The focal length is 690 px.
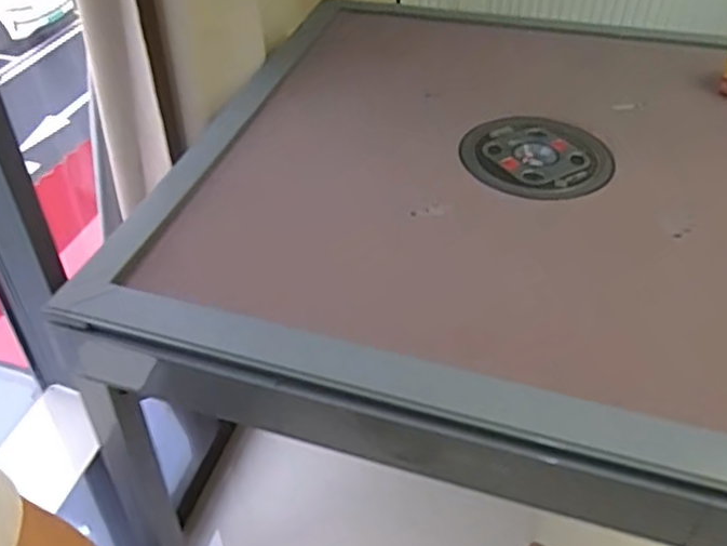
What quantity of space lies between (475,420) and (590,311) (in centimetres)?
25.2

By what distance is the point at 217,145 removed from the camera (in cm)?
115.6

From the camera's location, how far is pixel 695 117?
1215mm

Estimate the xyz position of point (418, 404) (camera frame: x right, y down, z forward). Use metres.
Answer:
(0.057, 0.139, 0.745)

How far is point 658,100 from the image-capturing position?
4.138ft

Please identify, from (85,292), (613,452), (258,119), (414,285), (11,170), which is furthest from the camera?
(11,170)

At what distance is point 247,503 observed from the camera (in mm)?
1454

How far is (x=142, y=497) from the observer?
1435 millimetres

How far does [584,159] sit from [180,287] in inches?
25.87

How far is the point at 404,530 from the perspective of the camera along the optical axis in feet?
4.725

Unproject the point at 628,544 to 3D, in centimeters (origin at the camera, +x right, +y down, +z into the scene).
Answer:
(52.2, 53.8, 143.4)

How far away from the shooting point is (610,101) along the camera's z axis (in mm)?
1256

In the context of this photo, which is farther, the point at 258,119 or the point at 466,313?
the point at 258,119

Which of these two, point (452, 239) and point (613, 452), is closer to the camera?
point (613, 452)

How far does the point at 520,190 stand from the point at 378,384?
44.4 centimetres

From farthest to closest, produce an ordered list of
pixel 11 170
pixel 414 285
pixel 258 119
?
pixel 11 170
pixel 258 119
pixel 414 285

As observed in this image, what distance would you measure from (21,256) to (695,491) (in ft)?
4.797

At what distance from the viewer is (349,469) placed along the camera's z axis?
1472 millimetres

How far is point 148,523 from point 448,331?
0.889m

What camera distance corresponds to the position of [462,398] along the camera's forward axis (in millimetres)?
751

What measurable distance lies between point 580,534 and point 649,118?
32.65 inches

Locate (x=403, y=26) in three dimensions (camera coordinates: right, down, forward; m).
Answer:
(0.082, -0.524, 1.473)
